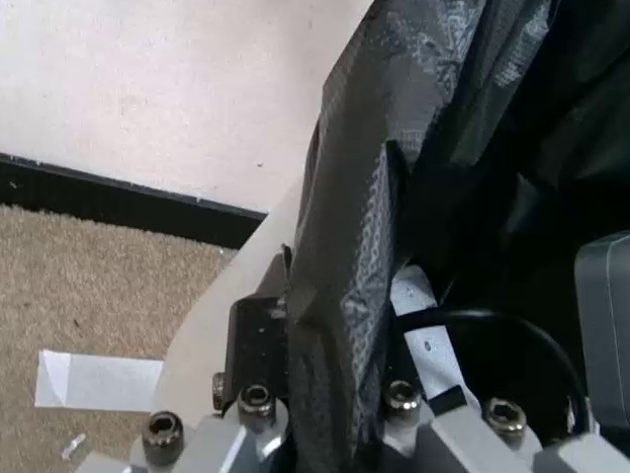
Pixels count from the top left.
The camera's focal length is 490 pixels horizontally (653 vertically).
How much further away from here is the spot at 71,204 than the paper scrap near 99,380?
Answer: 8.5 cm.
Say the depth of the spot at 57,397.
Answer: 47.3 cm.
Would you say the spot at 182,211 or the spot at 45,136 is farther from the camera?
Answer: The spot at 182,211.
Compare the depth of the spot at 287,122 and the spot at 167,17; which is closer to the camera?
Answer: The spot at 167,17.
